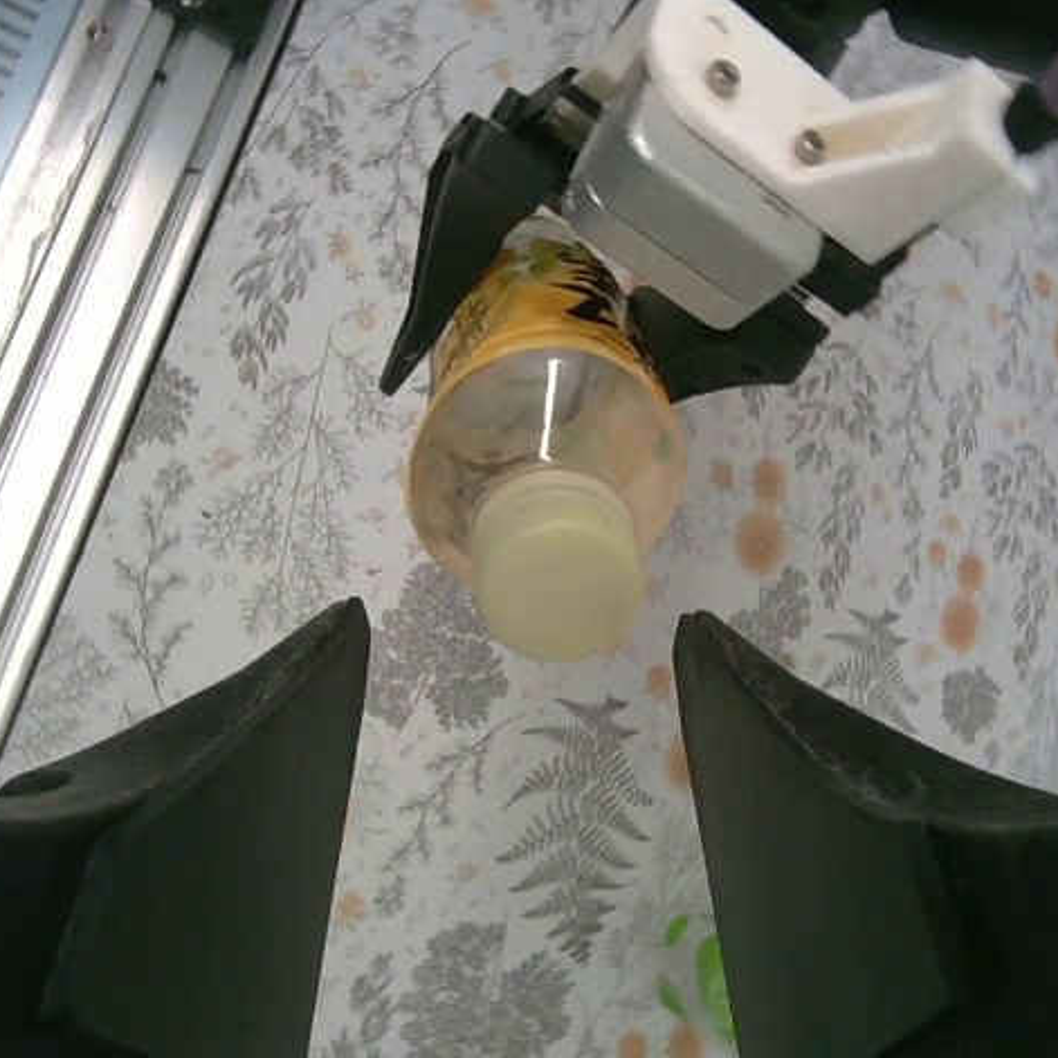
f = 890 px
How much is the width of the pale yellow cap near 553,531?
Answer:
2.8 centimeters
What is the distance between the camera and the pale yellow cap near 553,531?
Answer:
14.8 centimeters
